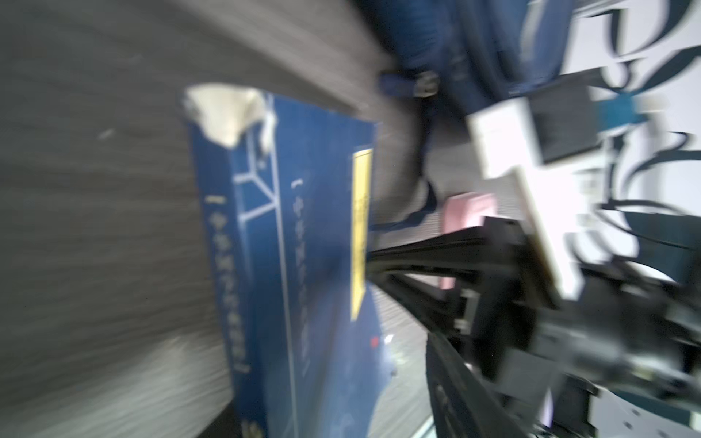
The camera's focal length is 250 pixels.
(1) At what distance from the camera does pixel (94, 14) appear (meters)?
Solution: Approx. 0.079 m.
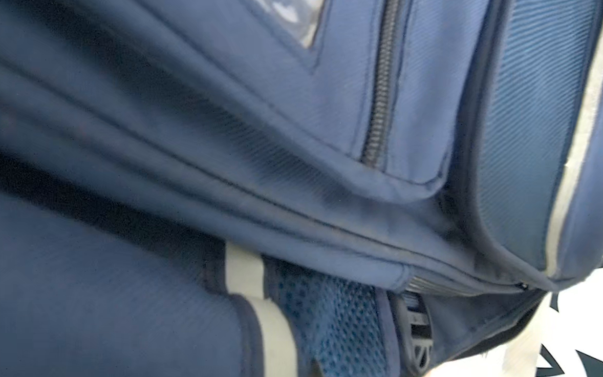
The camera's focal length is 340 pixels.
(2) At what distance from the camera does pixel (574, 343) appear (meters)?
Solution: Approx. 0.653 m.
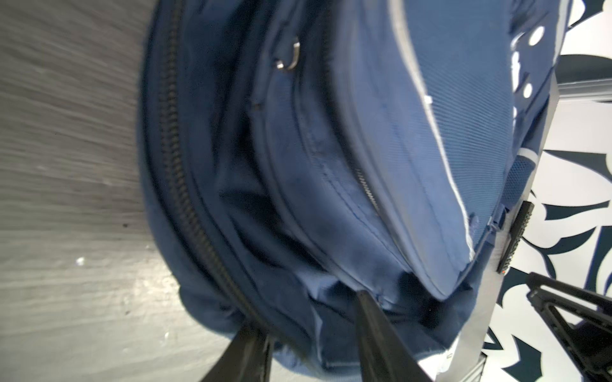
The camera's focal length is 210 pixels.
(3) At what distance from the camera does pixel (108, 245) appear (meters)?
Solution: Approx. 0.098 m.
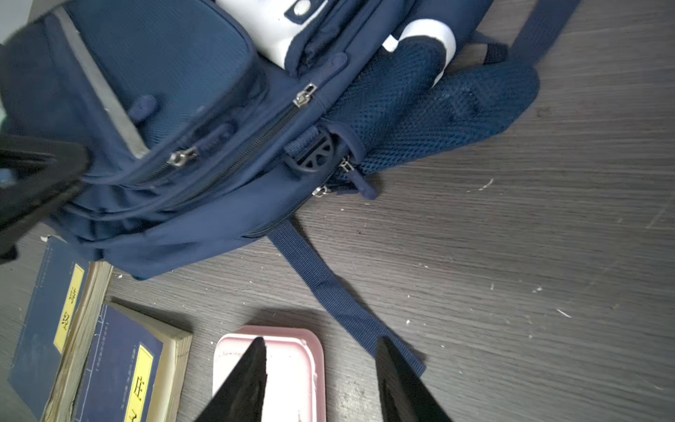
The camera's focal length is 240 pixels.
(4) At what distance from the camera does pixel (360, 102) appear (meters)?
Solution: Approx. 0.160 m.
